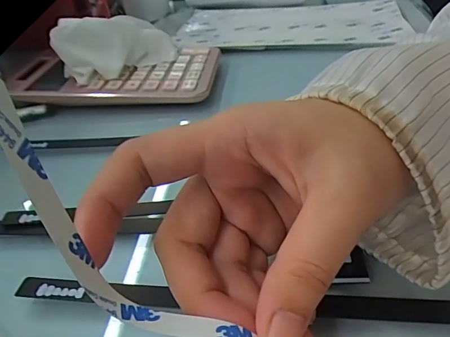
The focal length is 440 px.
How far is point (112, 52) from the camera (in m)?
0.356
